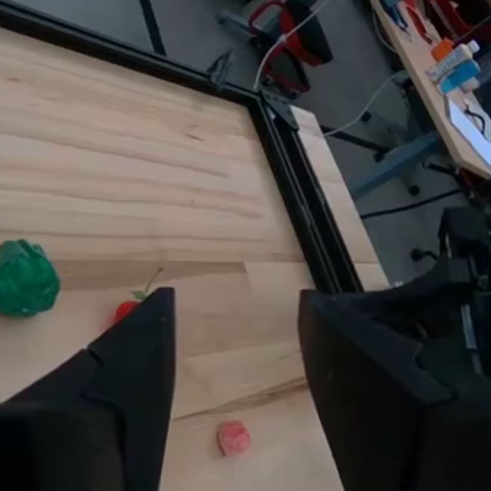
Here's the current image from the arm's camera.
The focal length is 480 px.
### how much further forward from the jaw tips to the red toy fruit at (231, 433)
approximately 22.2 centimetres

